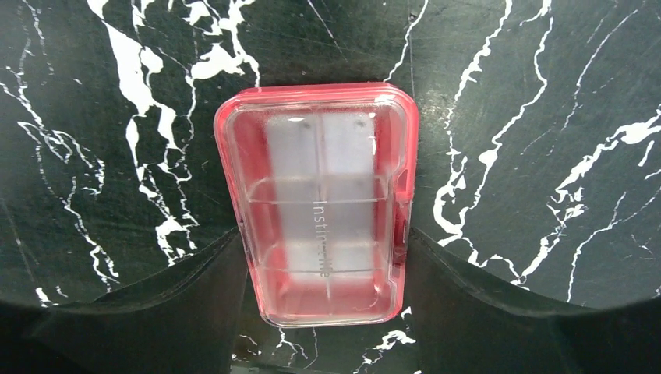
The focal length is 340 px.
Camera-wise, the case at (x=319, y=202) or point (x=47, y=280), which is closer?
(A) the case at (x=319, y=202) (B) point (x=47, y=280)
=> A
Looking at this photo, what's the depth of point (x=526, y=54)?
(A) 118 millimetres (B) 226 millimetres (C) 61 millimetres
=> A
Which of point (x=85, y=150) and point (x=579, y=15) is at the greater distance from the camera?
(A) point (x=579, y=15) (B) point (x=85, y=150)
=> B
